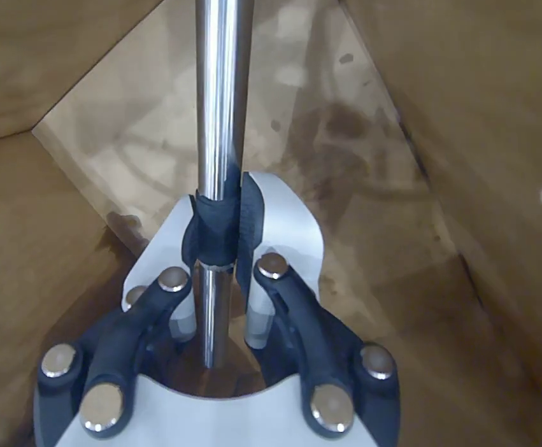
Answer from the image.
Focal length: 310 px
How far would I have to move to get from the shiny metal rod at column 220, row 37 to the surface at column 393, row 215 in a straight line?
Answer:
172mm
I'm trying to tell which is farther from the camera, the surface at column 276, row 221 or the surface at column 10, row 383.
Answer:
the surface at column 10, row 383
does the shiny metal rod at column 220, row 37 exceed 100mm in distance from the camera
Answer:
no
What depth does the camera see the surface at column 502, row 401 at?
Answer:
188mm
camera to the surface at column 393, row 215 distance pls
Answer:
216mm
